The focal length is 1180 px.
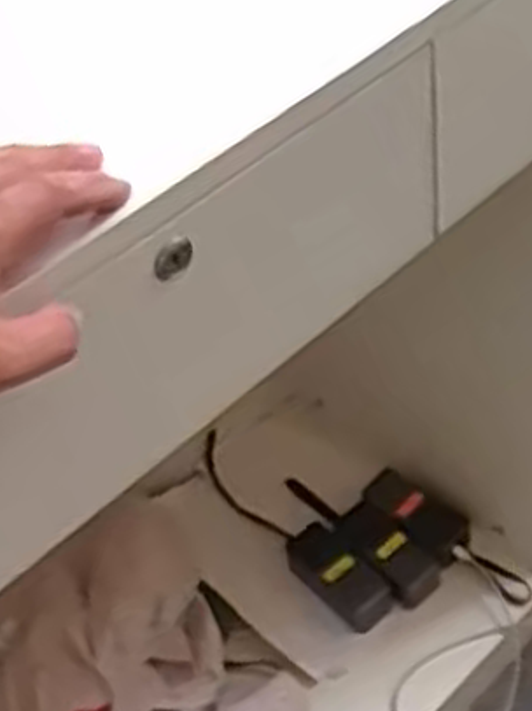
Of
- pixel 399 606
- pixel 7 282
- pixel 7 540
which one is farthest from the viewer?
pixel 399 606

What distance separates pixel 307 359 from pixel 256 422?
0.105 m

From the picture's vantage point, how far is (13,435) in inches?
23.21

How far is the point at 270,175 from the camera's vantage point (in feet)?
2.014

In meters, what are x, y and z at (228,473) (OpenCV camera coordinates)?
(-0.046, 0.151, 1.514)

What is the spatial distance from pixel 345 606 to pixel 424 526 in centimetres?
13.0

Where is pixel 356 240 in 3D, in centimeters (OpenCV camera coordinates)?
(5.3, -6.7, 68.8)

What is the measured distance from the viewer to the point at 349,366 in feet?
5.043

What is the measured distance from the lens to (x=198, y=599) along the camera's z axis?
122.6 cm

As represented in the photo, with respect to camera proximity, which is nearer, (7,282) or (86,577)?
(7,282)

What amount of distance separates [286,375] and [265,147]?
921 millimetres

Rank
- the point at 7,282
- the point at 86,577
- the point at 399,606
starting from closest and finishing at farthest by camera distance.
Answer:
1. the point at 7,282
2. the point at 86,577
3. the point at 399,606

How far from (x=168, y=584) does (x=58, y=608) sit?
10.3 cm

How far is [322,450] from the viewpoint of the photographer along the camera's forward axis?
1517 mm

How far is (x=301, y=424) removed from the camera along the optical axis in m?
1.525

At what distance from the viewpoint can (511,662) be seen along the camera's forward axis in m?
1.351

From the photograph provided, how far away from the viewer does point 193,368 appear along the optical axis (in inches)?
25.11

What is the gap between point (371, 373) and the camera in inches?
60.95

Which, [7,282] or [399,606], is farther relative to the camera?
[399,606]

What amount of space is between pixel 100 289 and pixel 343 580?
852mm

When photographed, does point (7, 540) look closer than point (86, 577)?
Yes

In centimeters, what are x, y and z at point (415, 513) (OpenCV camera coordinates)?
(17.6, 18.6, 137.1)

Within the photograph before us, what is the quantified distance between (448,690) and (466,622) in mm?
80
